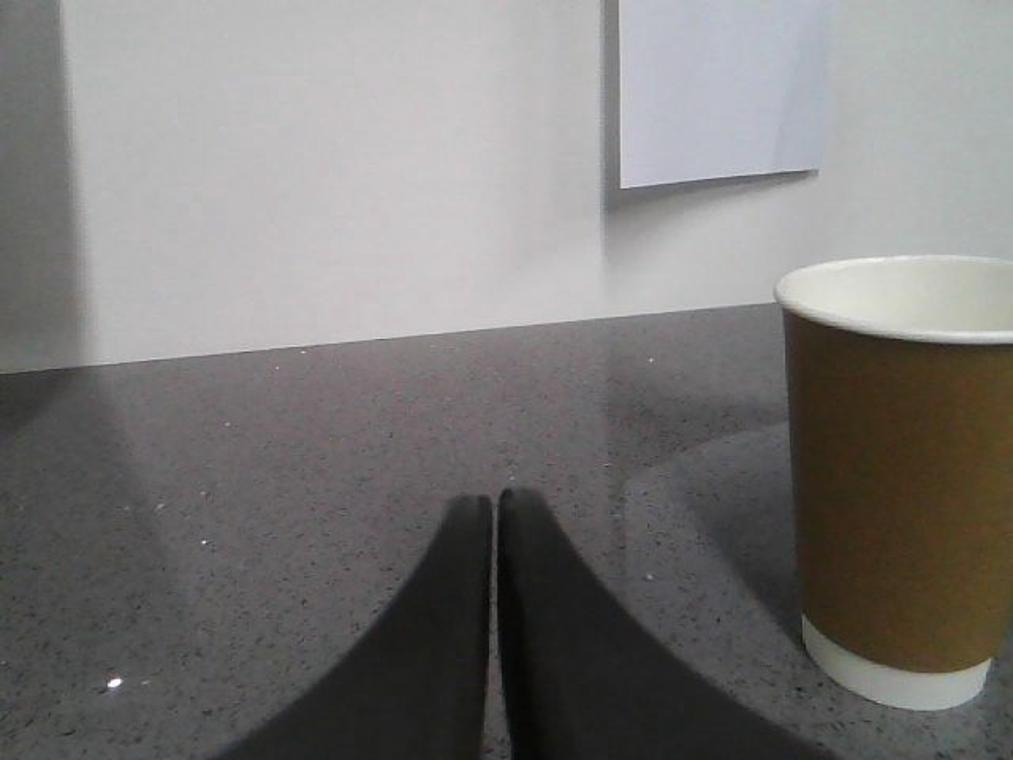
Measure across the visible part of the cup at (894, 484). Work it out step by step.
Actual span ≈ 14.7 cm
Edge pixels: (894, 258), (894, 705)
Apparent span = 705 - 258 = 447 px
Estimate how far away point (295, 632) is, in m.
0.298
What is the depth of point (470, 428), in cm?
46.5
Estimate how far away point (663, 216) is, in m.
0.655
